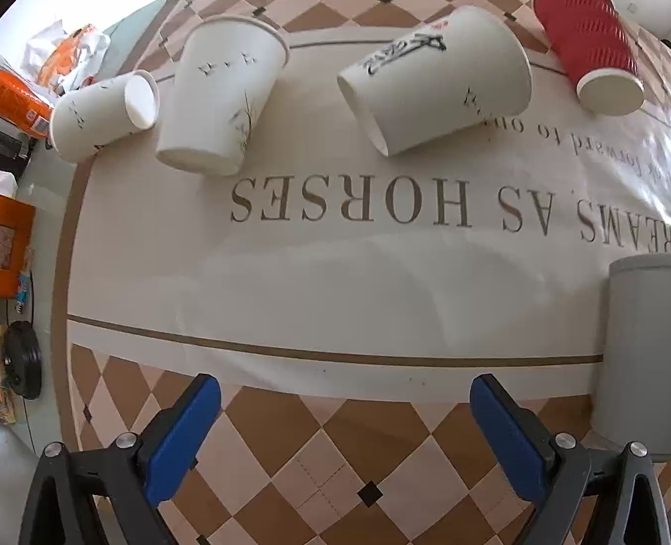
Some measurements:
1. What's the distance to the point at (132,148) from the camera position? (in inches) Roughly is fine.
8 in
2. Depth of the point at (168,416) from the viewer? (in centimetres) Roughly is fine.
8 cm
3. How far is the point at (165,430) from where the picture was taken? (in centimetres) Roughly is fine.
7 cm
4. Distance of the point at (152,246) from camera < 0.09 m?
No
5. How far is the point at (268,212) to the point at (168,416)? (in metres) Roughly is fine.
0.13 m
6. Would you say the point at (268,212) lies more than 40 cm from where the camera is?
No
